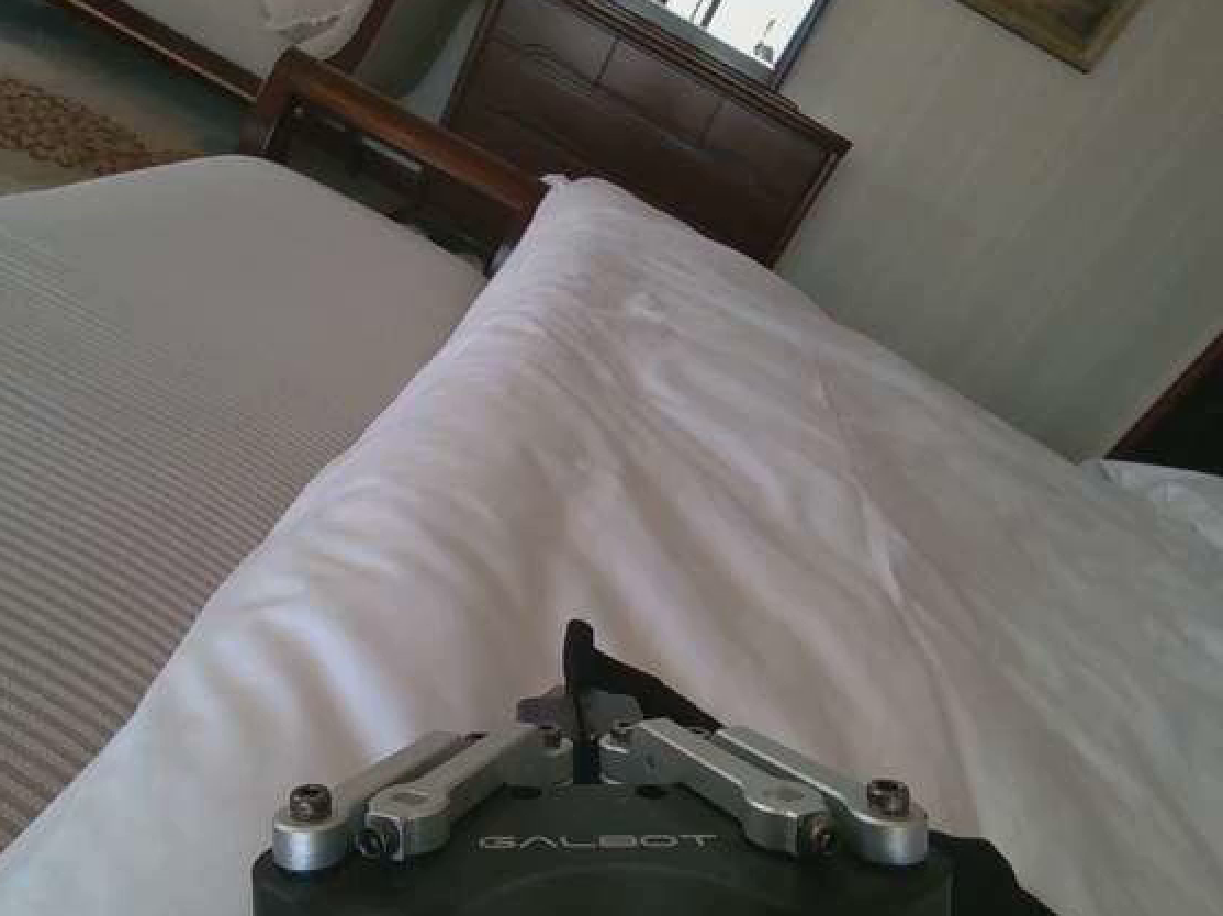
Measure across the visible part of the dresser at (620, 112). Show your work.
Real size ≈ 112.9 cm
Endpoints: (477, 37), (806, 209)
Apparent size = √((806 - 477)² + (209 - 37)²) = 371 px
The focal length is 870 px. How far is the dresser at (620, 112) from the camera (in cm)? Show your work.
Depth = focal length × real size / apparent size = 870 × 112.9 / 371 = 264.8 cm
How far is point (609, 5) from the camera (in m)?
2.516
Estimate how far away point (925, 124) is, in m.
2.924
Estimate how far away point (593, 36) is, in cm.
254.4
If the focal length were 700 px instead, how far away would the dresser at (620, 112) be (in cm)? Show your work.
Depth = focal length × real size / apparent size = 700 × 112.9 / 371 = 213.0 cm
